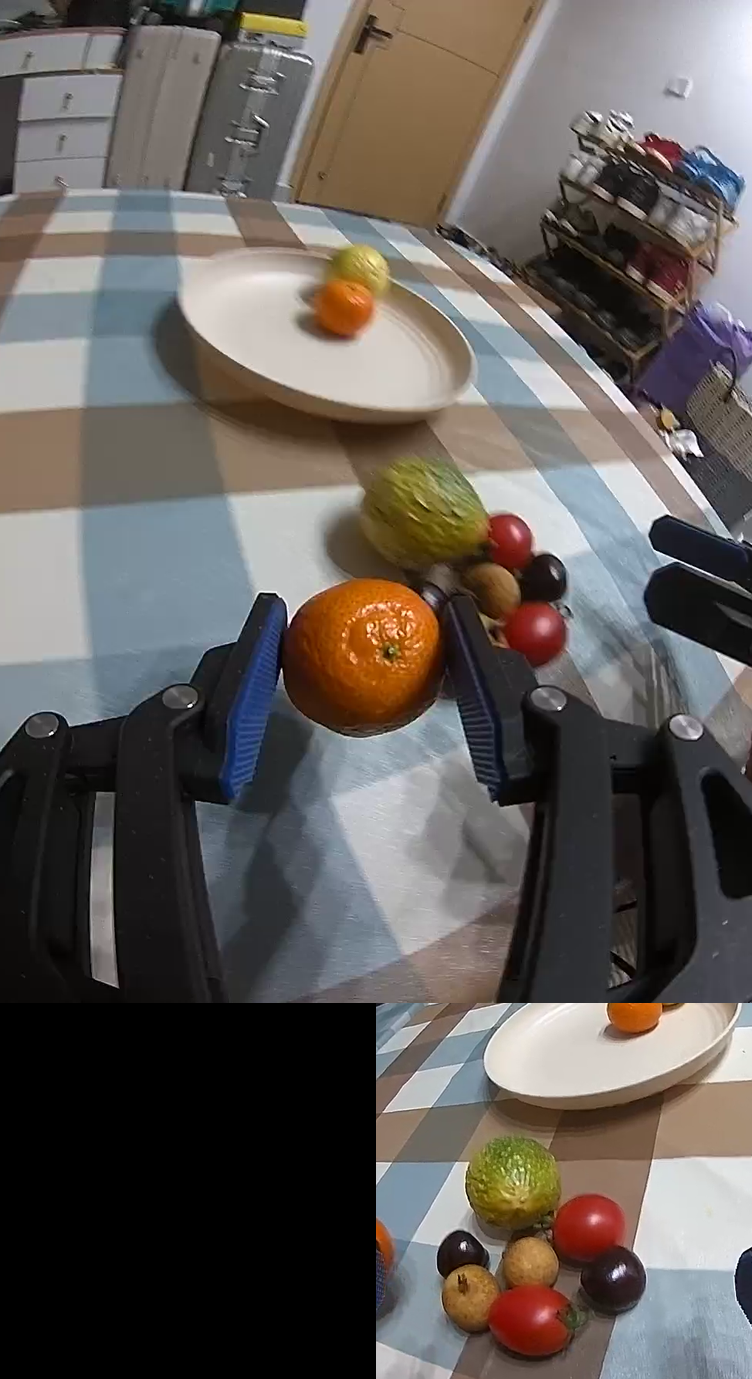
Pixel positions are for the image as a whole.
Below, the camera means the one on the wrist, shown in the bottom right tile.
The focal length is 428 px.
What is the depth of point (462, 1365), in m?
0.166
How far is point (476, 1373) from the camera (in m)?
0.161
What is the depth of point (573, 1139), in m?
0.256
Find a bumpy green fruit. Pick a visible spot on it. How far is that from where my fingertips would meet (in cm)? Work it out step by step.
Where the fingertips would meet: at (563, 1251), depth ≈ 12.9 cm
Bumpy green fruit: at (513, 1184), depth ≈ 18.6 cm
Forward = object depth − fingertip depth = 18.6 − 12.9 = 5.7 cm
Right of the fingertips ≈ -2.1 cm
Down from the fingertips ≈ -1.4 cm
Distance = √(forward² + right² + down²) = √(5.7² + (-2.1)² + (-1.4)²) = 6.2 cm
